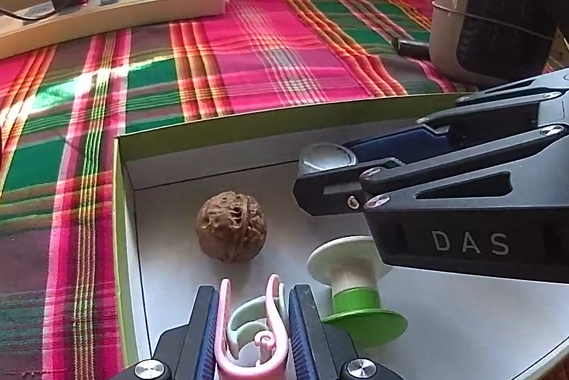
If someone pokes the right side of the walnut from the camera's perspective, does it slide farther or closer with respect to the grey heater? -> farther
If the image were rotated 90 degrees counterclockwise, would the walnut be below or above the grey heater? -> below
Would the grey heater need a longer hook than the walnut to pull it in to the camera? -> yes
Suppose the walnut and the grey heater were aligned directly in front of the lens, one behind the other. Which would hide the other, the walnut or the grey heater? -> the walnut
